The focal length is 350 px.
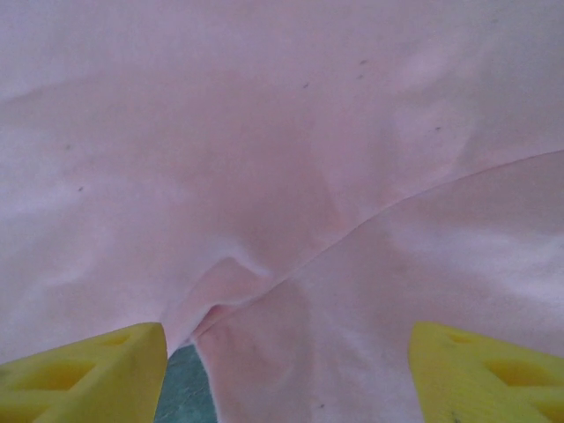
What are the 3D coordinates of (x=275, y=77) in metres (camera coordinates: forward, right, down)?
(0.152, -0.005, -0.058)

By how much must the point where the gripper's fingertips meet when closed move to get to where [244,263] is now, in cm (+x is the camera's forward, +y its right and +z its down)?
(6.1, -1.9, -1.0)

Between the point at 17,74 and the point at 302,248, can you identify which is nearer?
the point at 302,248

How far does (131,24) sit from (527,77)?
0.175m

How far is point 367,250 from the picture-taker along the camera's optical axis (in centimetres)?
14.6

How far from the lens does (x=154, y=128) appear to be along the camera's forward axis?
16.1cm

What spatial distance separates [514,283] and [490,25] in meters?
0.105

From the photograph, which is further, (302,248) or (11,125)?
(11,125)

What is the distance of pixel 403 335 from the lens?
14.4 cm

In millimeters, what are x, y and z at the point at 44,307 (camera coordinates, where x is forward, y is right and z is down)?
(170, -120, 49)

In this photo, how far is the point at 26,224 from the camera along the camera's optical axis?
0.563 feet

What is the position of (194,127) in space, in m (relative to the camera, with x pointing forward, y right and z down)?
(0.158, -0.042, -0.037)

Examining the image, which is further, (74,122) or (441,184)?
(74,122)

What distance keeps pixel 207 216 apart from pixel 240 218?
0.015 m

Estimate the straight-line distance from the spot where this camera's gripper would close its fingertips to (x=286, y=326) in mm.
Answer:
61

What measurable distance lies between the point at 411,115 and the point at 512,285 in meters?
0.080

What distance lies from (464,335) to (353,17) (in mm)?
131

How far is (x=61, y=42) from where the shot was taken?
168mm

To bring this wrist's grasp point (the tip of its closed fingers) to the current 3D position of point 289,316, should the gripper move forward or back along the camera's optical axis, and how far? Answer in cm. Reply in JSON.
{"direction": "forward", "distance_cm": 5.8}

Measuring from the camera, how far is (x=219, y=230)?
156mm

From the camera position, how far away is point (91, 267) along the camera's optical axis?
166mm

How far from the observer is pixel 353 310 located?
14.7cm

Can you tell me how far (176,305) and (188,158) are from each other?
6.8cm

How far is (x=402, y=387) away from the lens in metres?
0.144

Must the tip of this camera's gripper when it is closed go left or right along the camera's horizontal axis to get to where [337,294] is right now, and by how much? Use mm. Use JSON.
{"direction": "right", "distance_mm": 22}
